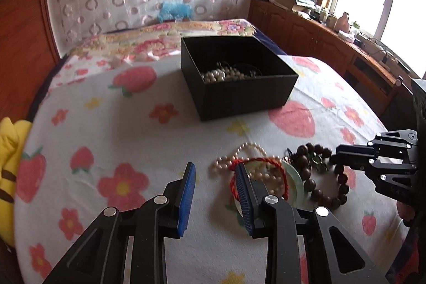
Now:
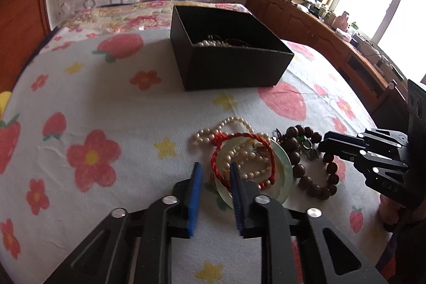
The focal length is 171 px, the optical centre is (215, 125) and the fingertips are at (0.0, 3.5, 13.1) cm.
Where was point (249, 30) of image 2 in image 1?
[254, 53]
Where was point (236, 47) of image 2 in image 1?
[244, 77]
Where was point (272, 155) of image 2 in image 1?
[284, 174]
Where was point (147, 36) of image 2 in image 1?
[159, 68]
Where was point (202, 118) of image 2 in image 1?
[219, 146]
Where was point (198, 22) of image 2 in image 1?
[206, 52]
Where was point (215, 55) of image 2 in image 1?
[226, 88]
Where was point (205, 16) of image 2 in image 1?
[211, 45]
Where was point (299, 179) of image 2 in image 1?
[310, 193]
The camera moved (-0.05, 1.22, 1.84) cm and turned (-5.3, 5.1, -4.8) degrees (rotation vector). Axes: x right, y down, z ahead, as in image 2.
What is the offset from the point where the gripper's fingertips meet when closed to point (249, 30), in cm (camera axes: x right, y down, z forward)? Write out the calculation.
Same point in image 1: (254, 53)
Lens distortion: too large to triangulate
Depth ≈ 24.0 cm
Right of the camera ≈ 5.4 cm
Down from the camera ≈ -15.2 cm
From the fingertips = (right, down, depth) - fingertips = (5.4, -15.2, 24.0) - (0.0, 3.5, 13.1) = (5.4, -18.7, 10.9) cm
If I closed now, would that point be between the fingertips? no
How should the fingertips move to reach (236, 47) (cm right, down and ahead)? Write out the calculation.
Same point in image 1: (244, 77)
Lens distortion: too large to triangulate
Depth ≈ 14.8 cm
Right of the camera ≈ 1.9 cm
Down from the camera ≈ -7.3 cm
From the fingertips = (right, down, depth) - fingertips = (1.9, -7.3, 14.8) - (0.0, 3.5, 13.1) = (1.9, -10.8, 1.7) cm
If I closed now, would that point be between the fingertips? no
